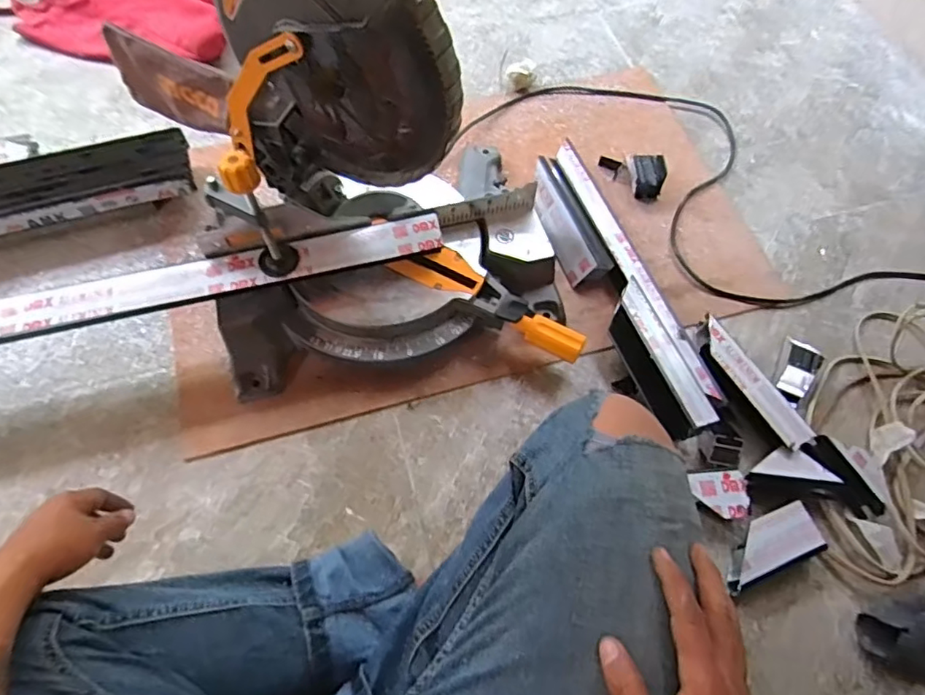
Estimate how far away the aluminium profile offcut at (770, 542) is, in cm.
67.4
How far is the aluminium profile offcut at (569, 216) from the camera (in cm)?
88.2
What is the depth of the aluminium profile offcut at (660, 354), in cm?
74.8
